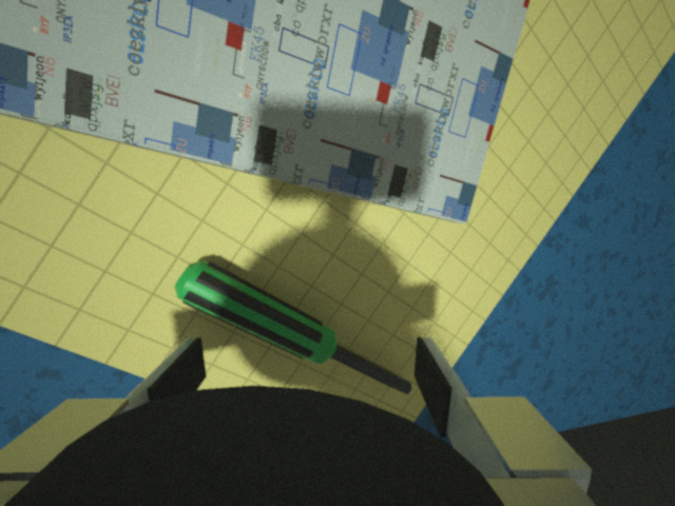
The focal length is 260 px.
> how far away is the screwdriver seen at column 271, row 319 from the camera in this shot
around 9.7 cm
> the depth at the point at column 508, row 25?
around 10.5 cm
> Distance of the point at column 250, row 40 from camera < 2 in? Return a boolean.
false
